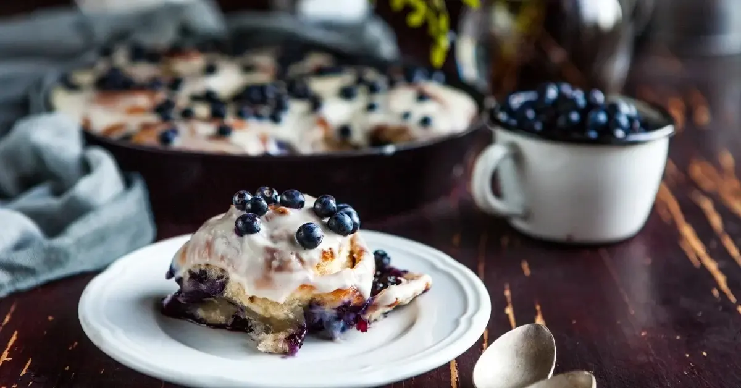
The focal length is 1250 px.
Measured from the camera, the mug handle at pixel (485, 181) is 722 mm away.
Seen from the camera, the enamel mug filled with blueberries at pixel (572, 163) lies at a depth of 698 mm.
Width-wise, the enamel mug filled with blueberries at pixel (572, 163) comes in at 110 mm.
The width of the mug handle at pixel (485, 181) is 28 mm.
